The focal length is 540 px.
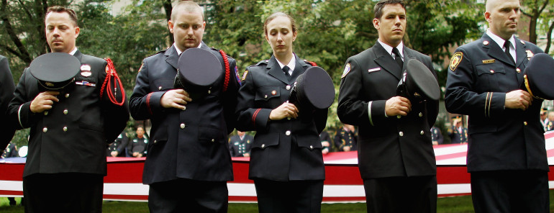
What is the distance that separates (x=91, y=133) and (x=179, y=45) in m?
0.86

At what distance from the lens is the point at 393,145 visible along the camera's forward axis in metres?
3.66

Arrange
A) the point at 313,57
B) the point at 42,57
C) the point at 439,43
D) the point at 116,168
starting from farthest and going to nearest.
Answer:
the point at 439,43
the point at 313,57
the point at 116,168
the point at 42,57

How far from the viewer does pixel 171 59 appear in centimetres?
380

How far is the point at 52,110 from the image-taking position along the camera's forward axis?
3.60 m

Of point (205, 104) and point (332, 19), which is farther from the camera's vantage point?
point (332, 19)

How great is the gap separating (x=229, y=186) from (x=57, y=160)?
2855 millimetres

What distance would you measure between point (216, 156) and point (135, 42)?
15.3 metres

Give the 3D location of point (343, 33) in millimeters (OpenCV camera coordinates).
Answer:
(1719, -1887, 13881)

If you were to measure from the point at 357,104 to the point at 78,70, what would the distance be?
1.89m

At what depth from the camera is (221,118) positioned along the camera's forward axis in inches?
148

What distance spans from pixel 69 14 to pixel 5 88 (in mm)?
728

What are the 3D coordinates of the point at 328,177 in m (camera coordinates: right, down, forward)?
(0.60, 0.83, 6.30)

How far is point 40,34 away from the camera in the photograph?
16114 millimetres

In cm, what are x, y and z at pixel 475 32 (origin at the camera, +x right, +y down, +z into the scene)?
(599, -222, 1621)

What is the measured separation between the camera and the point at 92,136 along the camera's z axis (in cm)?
365

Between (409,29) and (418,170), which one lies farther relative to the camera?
(409,29)

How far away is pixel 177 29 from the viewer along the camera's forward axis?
12.4 feet

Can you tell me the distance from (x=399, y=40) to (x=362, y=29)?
12307 millimetres

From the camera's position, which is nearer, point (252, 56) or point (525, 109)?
point (525, 109)

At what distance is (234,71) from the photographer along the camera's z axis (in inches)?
158

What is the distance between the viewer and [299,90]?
11.6 feet

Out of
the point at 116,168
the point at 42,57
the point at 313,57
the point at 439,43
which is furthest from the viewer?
the point at 439,43
